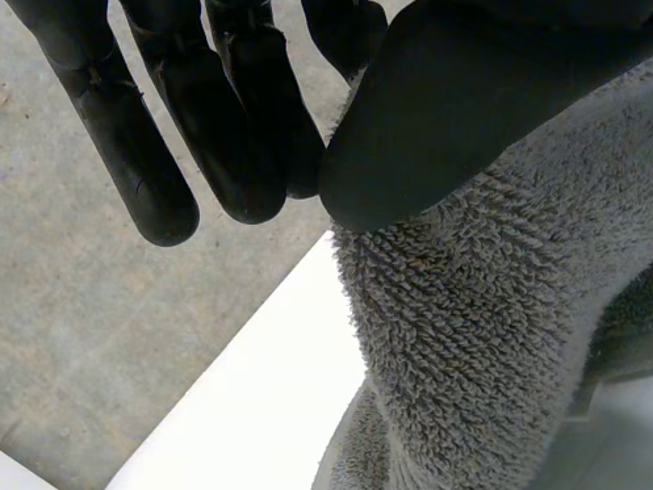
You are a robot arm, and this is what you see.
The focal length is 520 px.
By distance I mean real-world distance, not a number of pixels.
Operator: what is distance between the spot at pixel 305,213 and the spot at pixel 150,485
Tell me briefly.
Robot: Roughly 37.5 centimeters in a straight line.
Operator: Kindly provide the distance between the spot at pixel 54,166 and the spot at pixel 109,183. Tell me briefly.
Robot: Around 6.7 centimeters, point to point.
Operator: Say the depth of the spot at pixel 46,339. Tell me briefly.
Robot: 63.2 centimeters or so.
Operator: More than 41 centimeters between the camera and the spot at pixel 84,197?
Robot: yep
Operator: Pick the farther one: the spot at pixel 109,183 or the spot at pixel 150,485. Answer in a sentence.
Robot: My answer is the spot at pixel 109,183.
